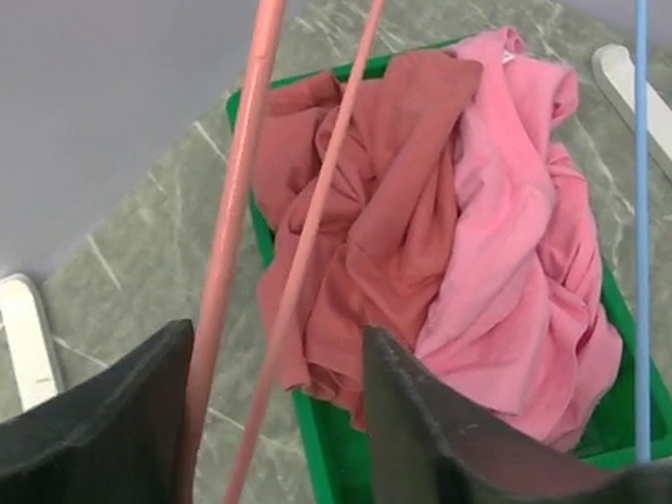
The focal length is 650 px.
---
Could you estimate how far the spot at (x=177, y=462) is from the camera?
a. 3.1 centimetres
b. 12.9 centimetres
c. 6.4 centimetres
b
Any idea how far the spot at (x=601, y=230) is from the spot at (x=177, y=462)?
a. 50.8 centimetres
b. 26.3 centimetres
a
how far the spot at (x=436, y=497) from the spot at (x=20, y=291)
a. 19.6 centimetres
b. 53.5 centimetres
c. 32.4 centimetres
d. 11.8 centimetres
b
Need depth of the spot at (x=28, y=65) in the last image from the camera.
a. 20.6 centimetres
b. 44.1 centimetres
b
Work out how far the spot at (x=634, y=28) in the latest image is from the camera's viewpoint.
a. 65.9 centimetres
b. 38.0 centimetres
a
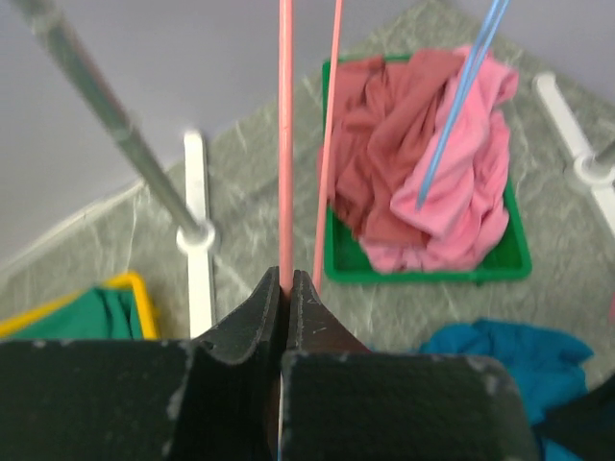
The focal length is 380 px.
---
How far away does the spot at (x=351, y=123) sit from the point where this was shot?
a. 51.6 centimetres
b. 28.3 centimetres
a
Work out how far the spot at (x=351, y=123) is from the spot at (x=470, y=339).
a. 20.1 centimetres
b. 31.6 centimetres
b
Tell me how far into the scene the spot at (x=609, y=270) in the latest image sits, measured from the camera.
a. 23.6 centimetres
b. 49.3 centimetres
b
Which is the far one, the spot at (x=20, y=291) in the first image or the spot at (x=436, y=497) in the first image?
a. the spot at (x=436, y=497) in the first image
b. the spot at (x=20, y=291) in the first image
b
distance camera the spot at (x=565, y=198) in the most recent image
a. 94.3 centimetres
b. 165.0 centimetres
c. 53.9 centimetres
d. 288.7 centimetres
c
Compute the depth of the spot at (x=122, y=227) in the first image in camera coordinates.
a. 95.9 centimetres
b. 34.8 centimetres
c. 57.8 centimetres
c
